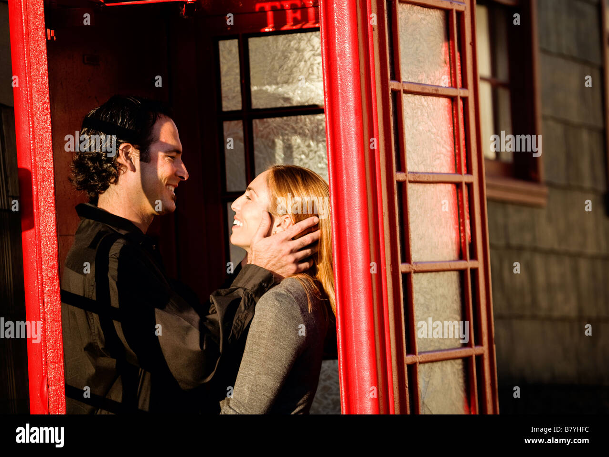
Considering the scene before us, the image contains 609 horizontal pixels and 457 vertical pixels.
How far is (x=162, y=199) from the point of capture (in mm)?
3056

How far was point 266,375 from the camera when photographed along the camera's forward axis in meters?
2.44

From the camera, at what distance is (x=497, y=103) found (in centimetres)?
568

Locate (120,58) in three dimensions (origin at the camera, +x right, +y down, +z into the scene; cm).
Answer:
(-97, -90, 349)

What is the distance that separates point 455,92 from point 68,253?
1.90 metres

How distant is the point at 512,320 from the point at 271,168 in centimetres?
329

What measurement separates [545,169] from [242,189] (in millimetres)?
3036

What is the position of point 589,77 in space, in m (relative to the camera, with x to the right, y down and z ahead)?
(2.59, -1.37, 6.01)

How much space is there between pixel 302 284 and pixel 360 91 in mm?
809

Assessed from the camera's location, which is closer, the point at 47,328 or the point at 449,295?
the point at 47,328

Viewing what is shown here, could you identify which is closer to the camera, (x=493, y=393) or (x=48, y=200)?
(x=48, y=200)

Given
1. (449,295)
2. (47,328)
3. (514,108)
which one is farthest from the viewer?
(514,108)

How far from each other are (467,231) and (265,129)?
143 centimetres

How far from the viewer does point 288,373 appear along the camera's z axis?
8.11 ft

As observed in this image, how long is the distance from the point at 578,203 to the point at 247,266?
4.18 m

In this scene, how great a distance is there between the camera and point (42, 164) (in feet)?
8.01

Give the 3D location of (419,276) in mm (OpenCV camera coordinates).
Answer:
(494, 204, 2830)

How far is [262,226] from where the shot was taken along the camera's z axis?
283 centimetres

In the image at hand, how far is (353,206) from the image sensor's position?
2602 millimetres

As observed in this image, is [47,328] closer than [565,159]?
Yes

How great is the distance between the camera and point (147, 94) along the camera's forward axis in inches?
143

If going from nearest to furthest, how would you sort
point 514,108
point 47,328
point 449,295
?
point 47,328, point 449,295, point 514,108
